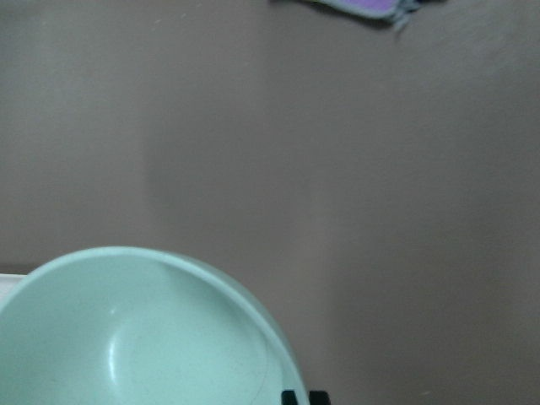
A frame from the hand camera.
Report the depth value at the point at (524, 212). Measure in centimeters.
25.5 cm
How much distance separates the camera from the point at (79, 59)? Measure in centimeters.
38.5 cm
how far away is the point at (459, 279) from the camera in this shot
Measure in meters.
0.268 m
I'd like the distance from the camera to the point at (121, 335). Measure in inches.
7.8 in
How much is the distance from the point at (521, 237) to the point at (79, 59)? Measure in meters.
0.410 m
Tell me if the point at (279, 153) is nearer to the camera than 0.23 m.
No
